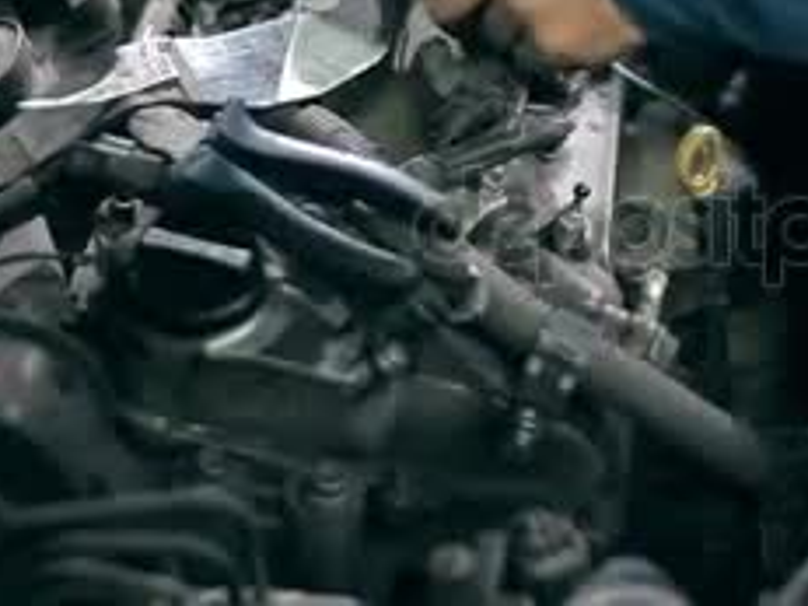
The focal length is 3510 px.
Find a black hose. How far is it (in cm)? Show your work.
Pixel: (487, 310)
Opposite edges: (180, 162), (767, 464)
Span in pixels = √((767 − 180)² + (464 − 162)²) = 660 px
Physical span ≈ 31.0 cm
Depth = focal length × physical span / span in pixels = 3510 × 31.0 / 660 = 164.9 cm
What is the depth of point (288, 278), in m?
1.634
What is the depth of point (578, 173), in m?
1.777
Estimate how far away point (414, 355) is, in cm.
165.1
